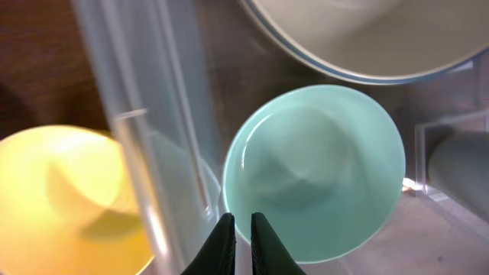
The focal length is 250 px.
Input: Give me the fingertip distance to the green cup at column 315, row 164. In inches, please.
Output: 5.3
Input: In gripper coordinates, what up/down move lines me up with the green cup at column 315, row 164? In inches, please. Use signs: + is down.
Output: 1.7
